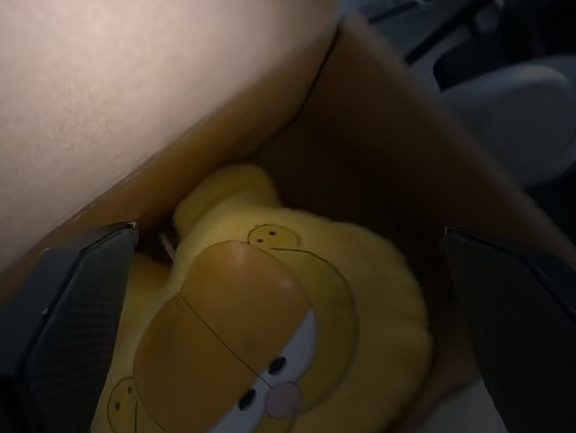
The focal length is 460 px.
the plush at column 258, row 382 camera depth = 4.8 inches
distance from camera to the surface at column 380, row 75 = 5.7 inches
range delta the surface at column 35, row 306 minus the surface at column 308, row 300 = -2.6 inches
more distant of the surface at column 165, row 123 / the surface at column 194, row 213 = the surface at column 194, row 213
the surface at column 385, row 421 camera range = 4.9 inches
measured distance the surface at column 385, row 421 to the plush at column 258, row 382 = 1.4 inches
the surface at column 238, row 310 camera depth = 4.9 inches
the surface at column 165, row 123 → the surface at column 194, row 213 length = 1.6 inches
